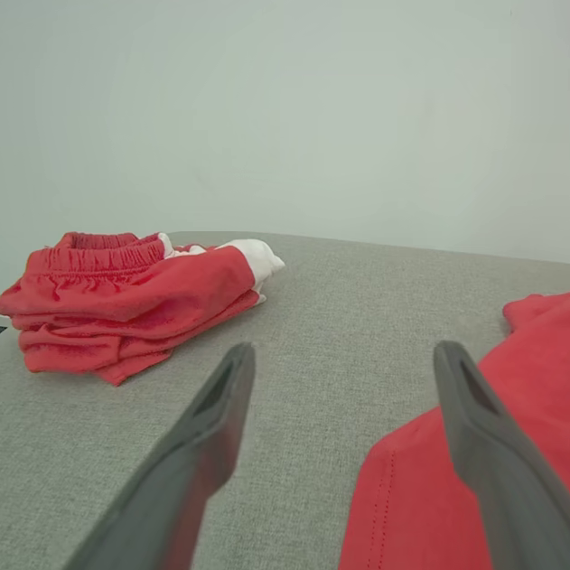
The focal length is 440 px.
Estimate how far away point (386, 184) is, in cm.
63.2
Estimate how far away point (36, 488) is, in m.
0.219
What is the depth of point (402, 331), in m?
0.328
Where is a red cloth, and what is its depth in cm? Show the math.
Location: (107, 303)
Opposite edges: (21, 348), (193, 255)
Size in the image = sqrt((193 - 21)**2 + (348 - 255)**2) = 196 px
Actual size ~ 12.4 cm
Distance from the camera = focal length * actual size / size in the image = 440 * 12.4 / 196 = 27.8 cm
